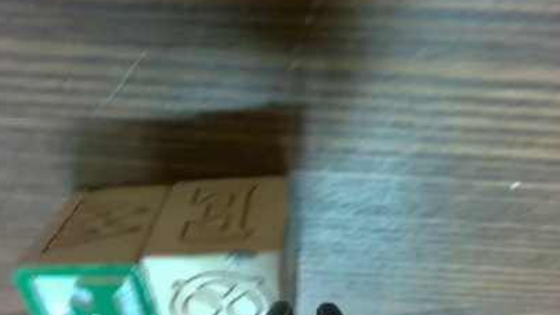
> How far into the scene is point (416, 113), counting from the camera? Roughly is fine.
4 inches
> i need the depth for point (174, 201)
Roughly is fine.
4 inches
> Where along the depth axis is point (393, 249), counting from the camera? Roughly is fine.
5 inches
